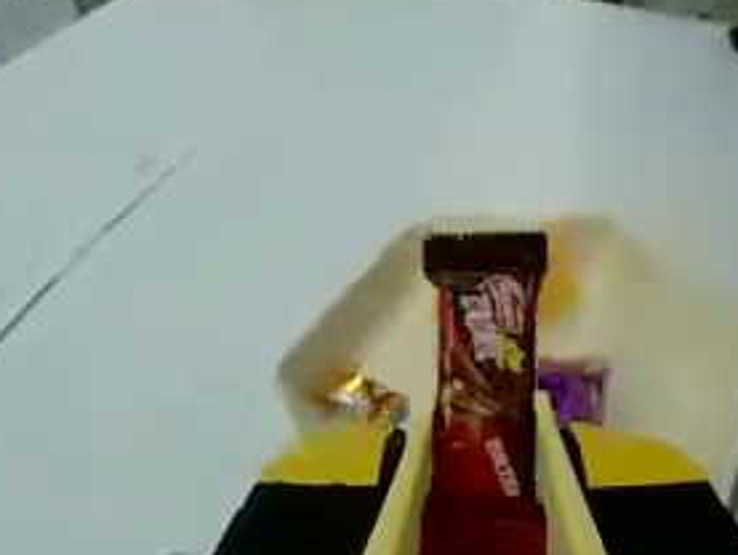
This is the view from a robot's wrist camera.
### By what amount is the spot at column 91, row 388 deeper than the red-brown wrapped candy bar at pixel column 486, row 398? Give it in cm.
approx. 16.7 centimetres

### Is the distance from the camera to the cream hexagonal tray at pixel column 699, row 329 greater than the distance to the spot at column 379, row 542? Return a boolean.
true

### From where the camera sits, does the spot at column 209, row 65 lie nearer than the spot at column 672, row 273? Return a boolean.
false

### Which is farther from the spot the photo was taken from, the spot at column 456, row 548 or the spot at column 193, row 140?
the spot at column 193, row 140

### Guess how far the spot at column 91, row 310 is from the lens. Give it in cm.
approx. 35.0 centimetres

